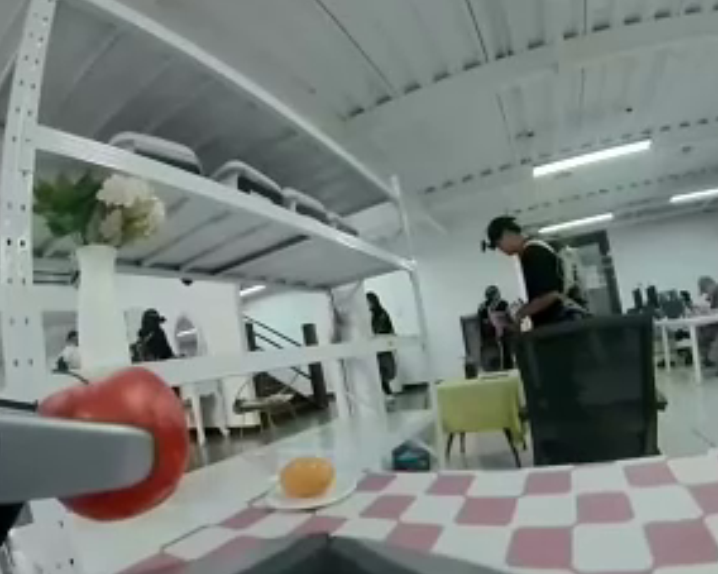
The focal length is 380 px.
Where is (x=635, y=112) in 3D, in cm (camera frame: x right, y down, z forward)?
(275.5, -184.2, 333.5)

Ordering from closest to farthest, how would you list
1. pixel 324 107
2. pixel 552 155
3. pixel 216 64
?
pixel 216 64
pixel 324 107
pixel 552 155

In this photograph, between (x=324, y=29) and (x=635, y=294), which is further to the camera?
(x=635, y=294)

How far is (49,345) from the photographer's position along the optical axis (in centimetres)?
446.2

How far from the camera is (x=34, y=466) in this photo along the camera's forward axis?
3.81 inches

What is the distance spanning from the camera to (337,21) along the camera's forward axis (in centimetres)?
210.4

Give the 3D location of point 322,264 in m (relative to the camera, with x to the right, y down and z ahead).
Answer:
(-0.168, -0.107, 1.762)

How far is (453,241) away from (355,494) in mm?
4733

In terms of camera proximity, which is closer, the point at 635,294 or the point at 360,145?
the point at 360,145

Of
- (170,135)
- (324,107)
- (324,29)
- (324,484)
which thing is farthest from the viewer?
(324,107)

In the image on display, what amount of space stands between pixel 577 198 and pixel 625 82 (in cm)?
224.0

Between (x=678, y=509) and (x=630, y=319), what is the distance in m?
1.02

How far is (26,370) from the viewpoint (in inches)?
16.86

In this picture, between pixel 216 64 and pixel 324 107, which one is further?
pixel 324 107

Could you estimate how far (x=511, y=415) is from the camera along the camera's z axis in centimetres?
225.1

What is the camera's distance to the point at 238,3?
182.7 centimetres

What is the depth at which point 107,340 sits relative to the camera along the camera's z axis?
0.61 m

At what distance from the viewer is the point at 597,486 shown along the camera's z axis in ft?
1.32

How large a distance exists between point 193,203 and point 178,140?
20.43 inches

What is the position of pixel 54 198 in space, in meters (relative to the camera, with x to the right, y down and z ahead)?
(-0.526, -0.174, 0.565)

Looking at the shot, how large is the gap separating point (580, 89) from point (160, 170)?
3553 millimetres

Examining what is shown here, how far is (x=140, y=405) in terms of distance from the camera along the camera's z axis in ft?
0.49

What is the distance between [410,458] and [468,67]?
277.4cm
